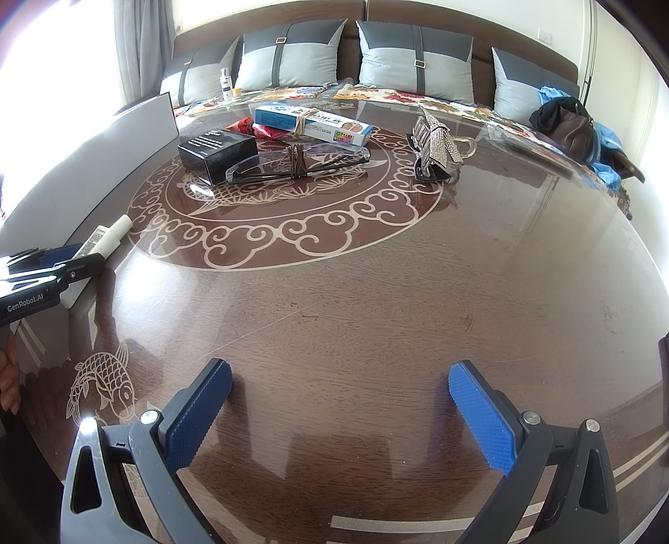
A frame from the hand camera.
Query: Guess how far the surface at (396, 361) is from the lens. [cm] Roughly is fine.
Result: 12cm
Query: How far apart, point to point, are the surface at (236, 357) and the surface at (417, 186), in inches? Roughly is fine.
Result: 8in
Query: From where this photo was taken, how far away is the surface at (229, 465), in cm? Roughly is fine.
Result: 9cm
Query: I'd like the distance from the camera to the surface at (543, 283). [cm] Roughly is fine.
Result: 15cm
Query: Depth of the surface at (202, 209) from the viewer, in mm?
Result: 197mm
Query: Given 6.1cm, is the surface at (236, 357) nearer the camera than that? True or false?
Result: false
